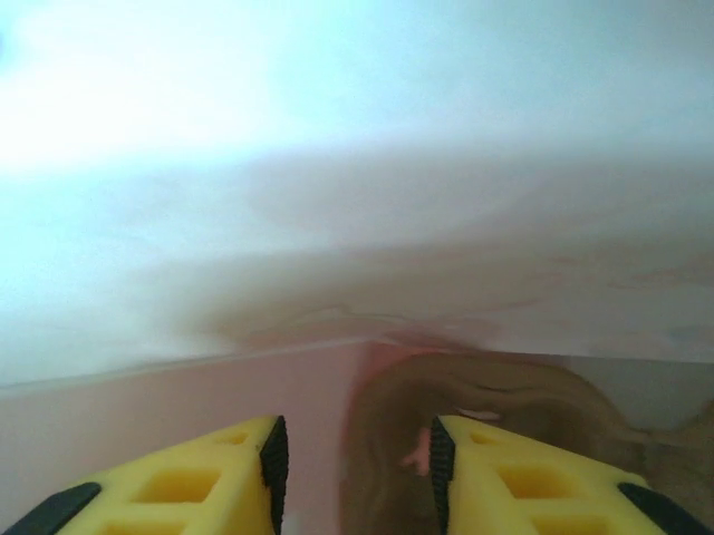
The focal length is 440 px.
the spot at pixel (459, 463) range from camera: 7.4 centimeters
the spot at pixel (563, 479) to the spot at pixel (228, 497) dist: 5.1 centimeters
depth reading for the spot at pixel (228, 497): 6.2 centimeters
